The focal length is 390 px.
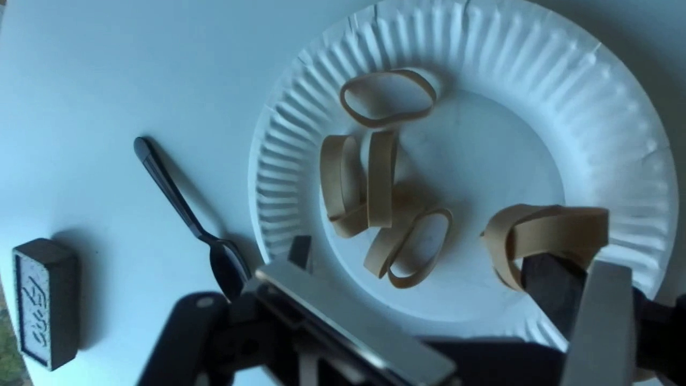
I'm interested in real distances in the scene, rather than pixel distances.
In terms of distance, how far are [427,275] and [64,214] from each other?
33.9cm

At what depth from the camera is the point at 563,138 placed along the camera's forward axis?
0.638 feet

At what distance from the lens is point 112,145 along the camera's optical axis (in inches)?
12.59

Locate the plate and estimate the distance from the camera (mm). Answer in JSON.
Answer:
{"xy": [498, 145], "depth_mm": 209}

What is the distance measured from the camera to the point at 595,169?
0.622 ft

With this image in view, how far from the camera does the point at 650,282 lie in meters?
0.181

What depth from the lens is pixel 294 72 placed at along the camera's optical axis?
22.5 centimetres

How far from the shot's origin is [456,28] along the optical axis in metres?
0.193

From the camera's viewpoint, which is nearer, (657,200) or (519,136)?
(657,200)

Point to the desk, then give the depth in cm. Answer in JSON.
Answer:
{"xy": [161, 80], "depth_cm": 28.5}

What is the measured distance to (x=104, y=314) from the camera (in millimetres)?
384

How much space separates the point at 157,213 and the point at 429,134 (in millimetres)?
229

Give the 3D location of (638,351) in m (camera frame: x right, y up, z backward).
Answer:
(0.062, -0.033, -0.083)

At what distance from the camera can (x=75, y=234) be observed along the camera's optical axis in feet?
1.207

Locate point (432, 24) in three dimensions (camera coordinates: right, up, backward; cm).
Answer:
(4.4, 8.5, -19.6)

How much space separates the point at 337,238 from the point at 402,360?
18.6 centimetres

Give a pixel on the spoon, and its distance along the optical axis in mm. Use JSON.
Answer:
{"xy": [195, 222], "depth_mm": 298}

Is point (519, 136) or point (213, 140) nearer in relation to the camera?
point (519, 136)

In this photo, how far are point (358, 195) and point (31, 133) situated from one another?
1.041 ft
